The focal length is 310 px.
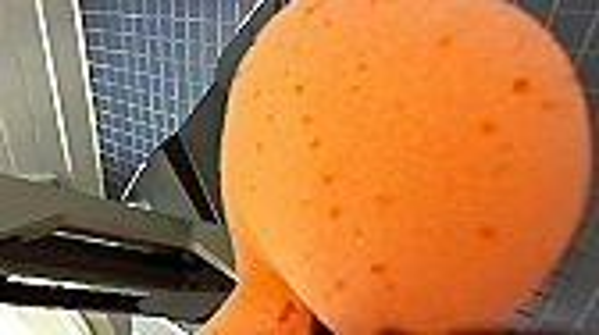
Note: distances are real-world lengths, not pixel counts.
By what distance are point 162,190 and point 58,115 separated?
0.720m

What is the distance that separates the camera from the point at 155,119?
0.953 meters

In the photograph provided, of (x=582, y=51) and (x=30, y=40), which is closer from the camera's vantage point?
(x=582, y=51)

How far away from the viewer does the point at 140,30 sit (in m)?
0.861

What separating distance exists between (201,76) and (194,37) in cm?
9.5

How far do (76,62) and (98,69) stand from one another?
3.82 inches

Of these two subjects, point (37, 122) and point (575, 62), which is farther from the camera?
point (37, 122)

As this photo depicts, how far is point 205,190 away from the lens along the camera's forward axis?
1.869ft

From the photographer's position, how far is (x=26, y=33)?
3.000 ft

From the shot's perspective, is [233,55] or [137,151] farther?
[137,151]

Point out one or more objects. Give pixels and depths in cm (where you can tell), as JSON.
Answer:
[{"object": "small-tiled floor", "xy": [162, 80], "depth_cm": 88.5}, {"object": "sponge", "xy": [401, 169]}]

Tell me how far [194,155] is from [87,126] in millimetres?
753

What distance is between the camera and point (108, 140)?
1.100 metres

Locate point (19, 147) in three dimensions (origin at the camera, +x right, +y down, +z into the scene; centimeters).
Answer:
(-85.1, -7.0, 96.8)

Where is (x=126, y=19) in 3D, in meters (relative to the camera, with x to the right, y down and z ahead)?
(-0.464, -0.426, 0.874)

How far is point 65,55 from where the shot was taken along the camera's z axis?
100.6cm

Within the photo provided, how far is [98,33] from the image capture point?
0.953 metres

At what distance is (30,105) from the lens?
37.89 inches
